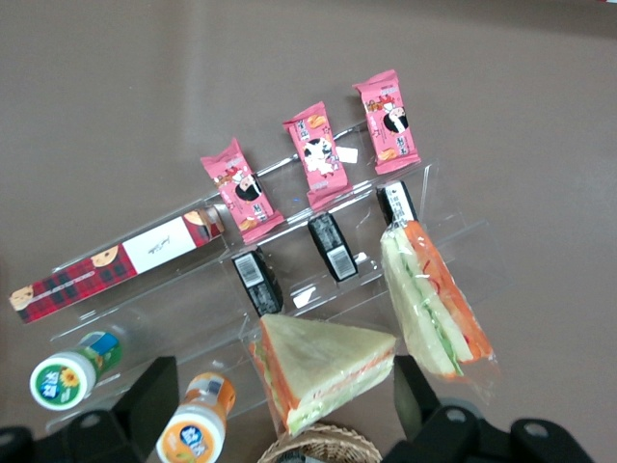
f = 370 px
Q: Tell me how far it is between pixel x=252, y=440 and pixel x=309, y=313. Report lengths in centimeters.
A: 21.2 cm
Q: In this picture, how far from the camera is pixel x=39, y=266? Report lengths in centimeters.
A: 52.8 cm
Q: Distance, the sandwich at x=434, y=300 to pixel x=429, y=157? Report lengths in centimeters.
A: 27.1 cm
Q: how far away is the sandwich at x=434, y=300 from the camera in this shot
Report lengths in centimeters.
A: 32.8 cm
